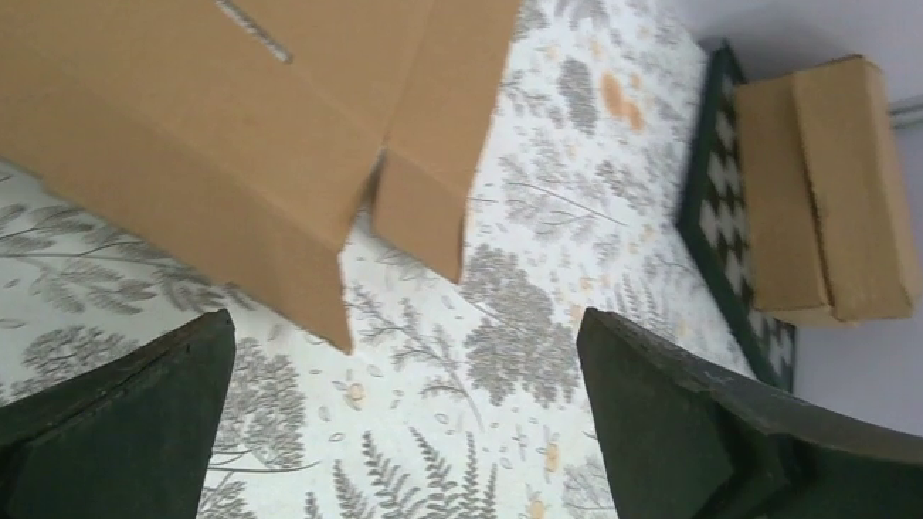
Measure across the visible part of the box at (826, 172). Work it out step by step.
True span ~ 26.3 cm
Edge pixels: (815, 67), (843, 322)
Apparent span = sqrt((843 - 815)**2 + (322 - 67)**2) = 257 px
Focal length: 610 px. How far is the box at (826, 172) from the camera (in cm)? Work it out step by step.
Distance from the camera = focal length * true span / apparent span = 610 * 26.3 / 257 = 62.4 cm
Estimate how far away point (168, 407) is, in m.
0.11
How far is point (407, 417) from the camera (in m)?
0.29
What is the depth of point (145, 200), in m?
0.21
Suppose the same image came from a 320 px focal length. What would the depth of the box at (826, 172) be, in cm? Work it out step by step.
Distance from the camera = focal length * true span / apparent span = 320 * 26.3 / 257 = 32.7 cm
